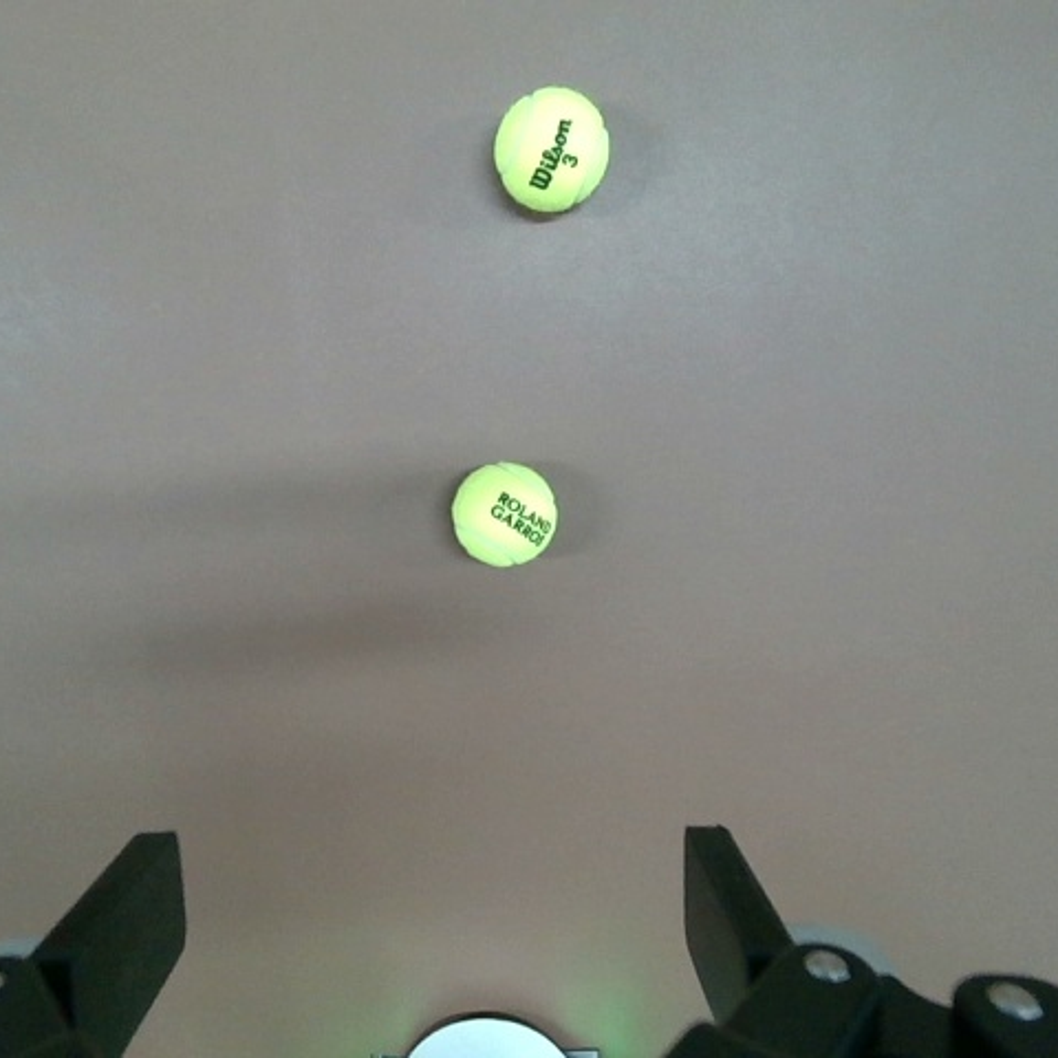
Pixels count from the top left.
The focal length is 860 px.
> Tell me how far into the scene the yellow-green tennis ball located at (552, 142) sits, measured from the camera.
48.7 cm
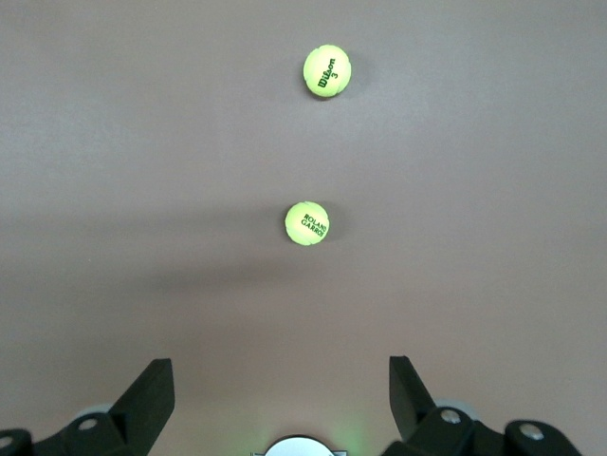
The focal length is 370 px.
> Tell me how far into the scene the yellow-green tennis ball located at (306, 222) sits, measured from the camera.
55.7 cm
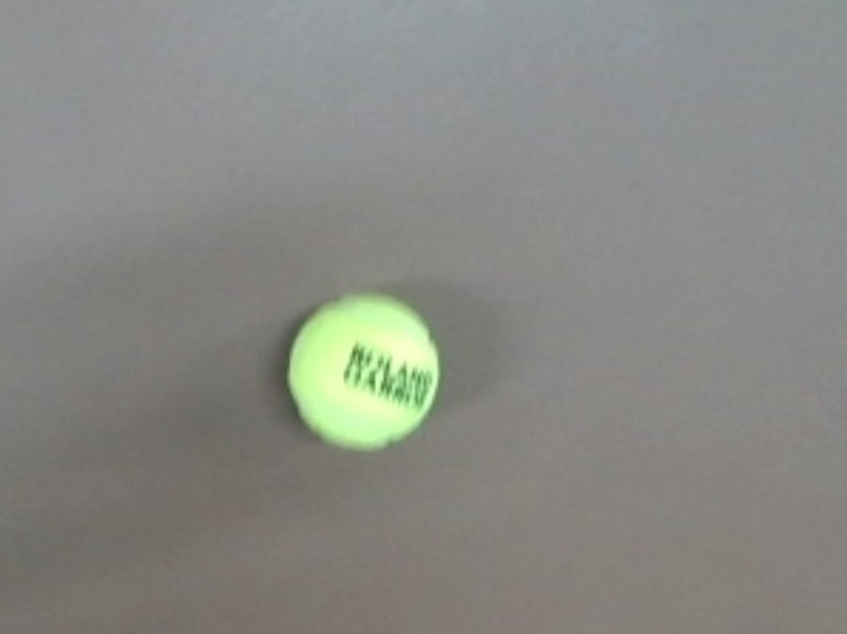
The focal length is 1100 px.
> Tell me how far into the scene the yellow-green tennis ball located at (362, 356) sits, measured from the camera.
48.7 cm
